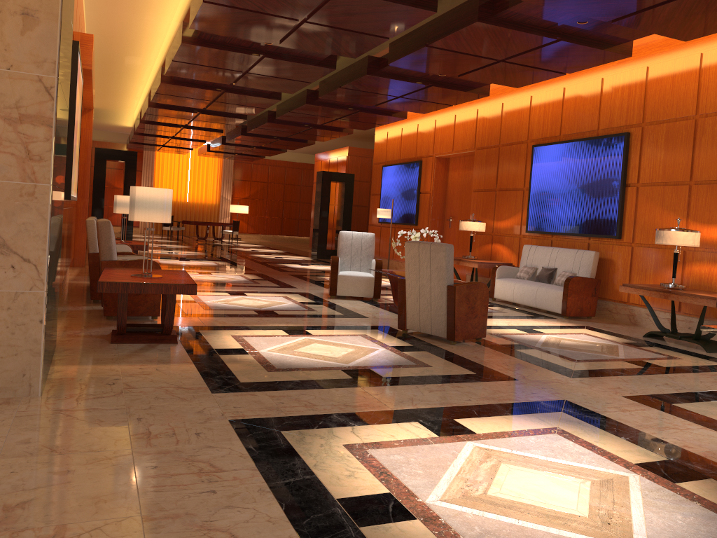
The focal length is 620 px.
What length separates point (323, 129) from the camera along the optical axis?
1500cm

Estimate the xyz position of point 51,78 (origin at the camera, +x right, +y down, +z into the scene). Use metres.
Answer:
(-1.70, -0.91, 3.43)

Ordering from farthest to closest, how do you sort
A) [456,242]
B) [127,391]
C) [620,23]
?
[456,242], [620,23], [127,391]

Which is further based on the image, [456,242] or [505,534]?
[456,242]

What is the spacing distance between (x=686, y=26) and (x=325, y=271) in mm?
8749

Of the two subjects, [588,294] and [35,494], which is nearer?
[35,494]

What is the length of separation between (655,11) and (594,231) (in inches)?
145

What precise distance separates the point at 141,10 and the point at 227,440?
860cm

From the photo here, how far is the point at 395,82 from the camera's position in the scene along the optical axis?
9.48 meters

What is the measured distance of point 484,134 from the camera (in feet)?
38.2

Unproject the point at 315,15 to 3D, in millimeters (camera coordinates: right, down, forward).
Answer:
(-461, -2446, 6647)

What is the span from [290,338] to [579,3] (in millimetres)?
4101

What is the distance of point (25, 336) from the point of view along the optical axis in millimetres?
3455

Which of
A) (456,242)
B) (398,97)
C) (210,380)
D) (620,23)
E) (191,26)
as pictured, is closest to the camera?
(210,380)

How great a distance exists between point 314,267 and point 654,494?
39.2ft

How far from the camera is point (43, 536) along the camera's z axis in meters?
2.04

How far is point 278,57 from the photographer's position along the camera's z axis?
8607mm

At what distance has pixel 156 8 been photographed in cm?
957

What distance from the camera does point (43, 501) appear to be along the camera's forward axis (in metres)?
2.28

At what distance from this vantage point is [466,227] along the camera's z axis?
1064cm

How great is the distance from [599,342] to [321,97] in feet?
21.5

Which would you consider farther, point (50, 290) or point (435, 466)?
point (50, 290)

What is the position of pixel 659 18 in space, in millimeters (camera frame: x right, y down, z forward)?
(2920, -2189, 6024)
